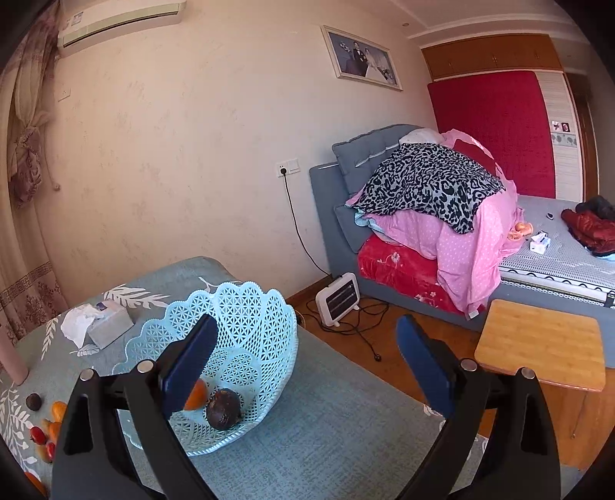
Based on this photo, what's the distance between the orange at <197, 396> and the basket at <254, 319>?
Approx. 11.1 cm
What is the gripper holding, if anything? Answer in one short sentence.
The gripper is open and isn't holding anything.
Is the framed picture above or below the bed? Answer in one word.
Above
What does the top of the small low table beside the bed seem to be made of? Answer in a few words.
Light brown wood
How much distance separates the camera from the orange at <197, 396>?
Approx. 17.4 cm
